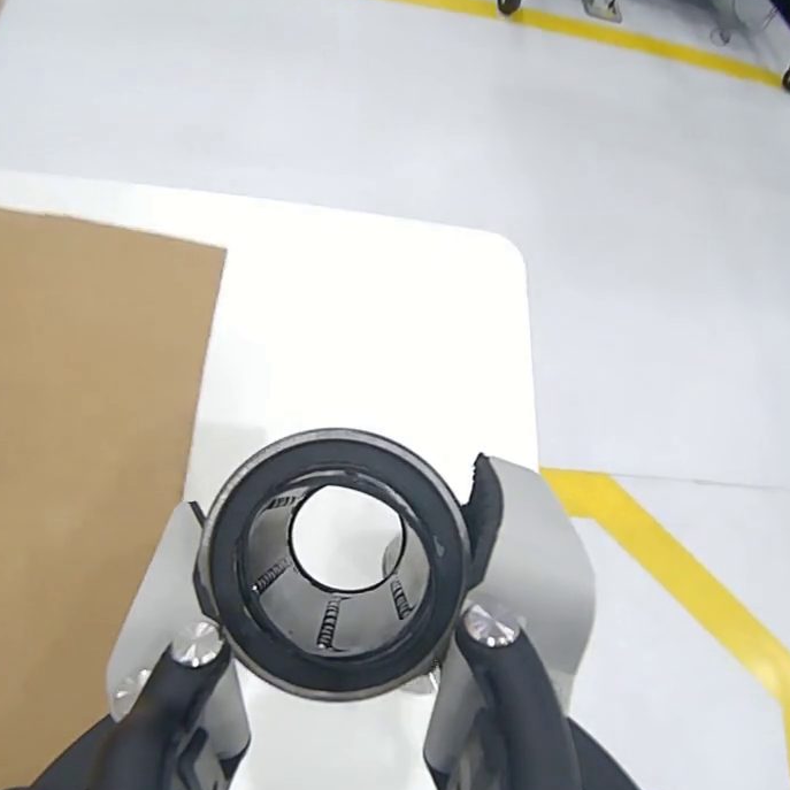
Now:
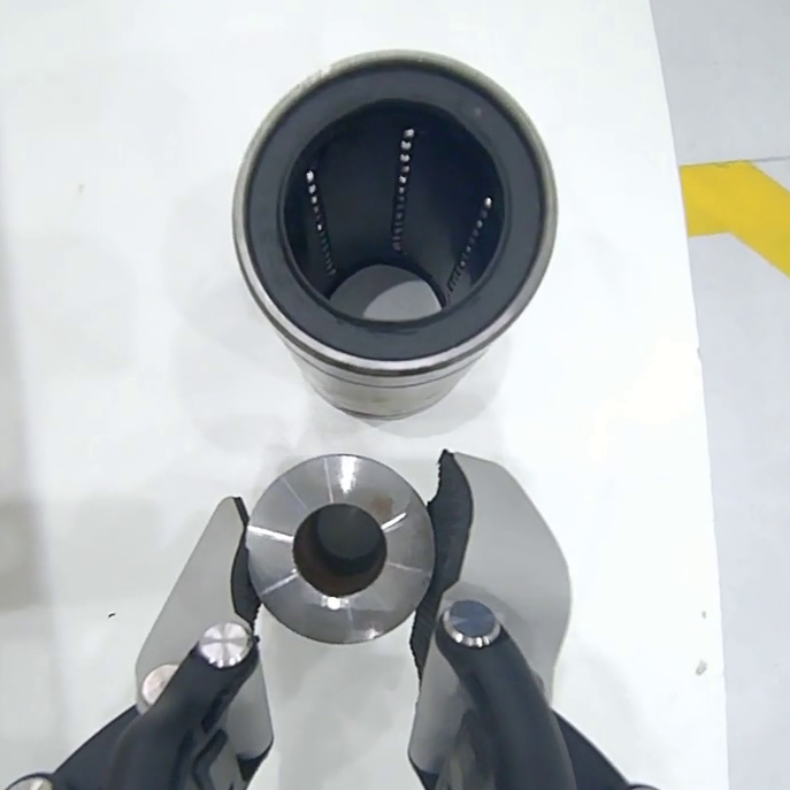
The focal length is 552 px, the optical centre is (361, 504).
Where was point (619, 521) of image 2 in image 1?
hidden
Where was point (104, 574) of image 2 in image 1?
hidden
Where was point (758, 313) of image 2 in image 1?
[610, 577]
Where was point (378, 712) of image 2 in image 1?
[393, 750]
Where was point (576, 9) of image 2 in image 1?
[509, 461]
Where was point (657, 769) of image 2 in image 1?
out of view
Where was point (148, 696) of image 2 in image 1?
on the gripper
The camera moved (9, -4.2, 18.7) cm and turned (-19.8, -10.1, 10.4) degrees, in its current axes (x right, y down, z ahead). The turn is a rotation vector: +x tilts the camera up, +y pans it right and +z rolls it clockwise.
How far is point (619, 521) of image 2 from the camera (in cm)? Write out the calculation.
Same point in image 1: hidden, so can't triangulate
Estimated depth ~ 15.3 cm
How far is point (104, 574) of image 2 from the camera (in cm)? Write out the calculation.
Same point in image 1: hidden, so can't triangulate
Estimated depth ~ 16.3 cm
